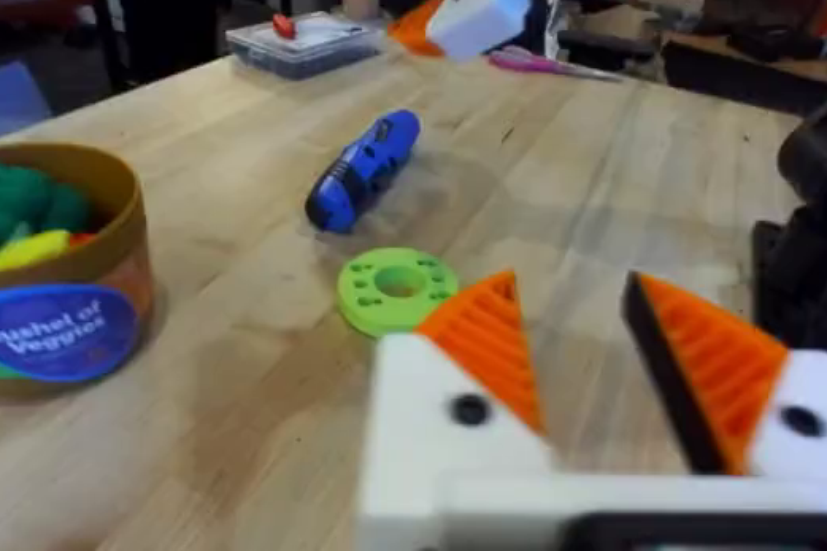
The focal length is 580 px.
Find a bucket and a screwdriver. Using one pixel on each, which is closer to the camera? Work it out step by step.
Bucket: at (38, 273), depth ≈ 27.7 cm
Screwdriver: at (362, 169), depth ≈ 51.3 cm
Compare the depths: 27.7 < 51.3
Closer to the camera: bucket
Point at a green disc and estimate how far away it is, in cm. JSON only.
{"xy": [399, 286], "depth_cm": 43.5}
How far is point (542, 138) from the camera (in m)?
0.698
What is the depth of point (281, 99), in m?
0.705
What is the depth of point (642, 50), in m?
1.406
